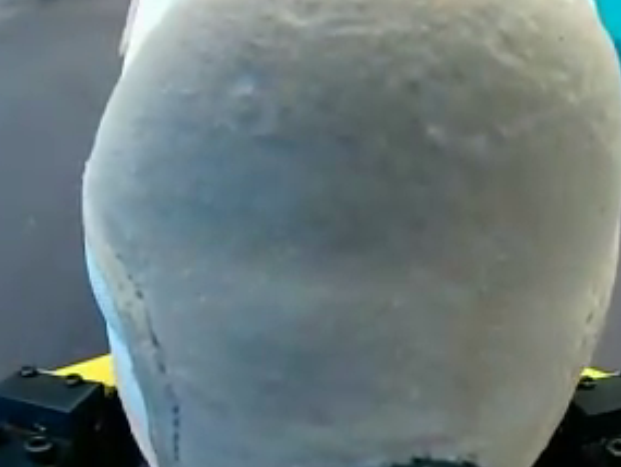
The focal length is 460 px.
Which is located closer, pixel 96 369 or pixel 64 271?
pixel 96 369

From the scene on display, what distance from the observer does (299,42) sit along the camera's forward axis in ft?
0.141

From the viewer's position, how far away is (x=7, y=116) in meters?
0.261

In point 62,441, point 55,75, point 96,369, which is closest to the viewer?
point 62,441

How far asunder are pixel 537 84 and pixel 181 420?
5.8 cm

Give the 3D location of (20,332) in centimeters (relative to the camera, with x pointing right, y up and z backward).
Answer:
(-10.3, -3.8, -13.8)

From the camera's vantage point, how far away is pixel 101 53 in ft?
1.186

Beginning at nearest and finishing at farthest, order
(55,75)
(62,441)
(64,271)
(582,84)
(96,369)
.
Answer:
(582,84) < (62,441) < (96,369) < (64,271) < (55,75)

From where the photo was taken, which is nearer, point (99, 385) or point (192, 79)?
point (192, 79)

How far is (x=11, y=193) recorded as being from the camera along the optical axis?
0.199 metres

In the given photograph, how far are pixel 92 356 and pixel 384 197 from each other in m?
0.128

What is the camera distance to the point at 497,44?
42mm

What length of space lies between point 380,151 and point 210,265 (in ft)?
0.071

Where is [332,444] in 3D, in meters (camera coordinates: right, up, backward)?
(0.002, -0.025, -0.050)

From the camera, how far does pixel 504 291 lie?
49 millimetres

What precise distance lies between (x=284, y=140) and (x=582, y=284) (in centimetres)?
4.1

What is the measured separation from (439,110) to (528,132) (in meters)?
0.011

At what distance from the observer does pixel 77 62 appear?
1.126 ft

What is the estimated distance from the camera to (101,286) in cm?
5.6

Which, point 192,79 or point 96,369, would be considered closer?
point 192,79

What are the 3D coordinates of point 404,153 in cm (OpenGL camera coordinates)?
(0.9, 0.8, -4.5)

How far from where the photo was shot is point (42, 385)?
74 mm

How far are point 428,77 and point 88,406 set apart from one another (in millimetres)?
76
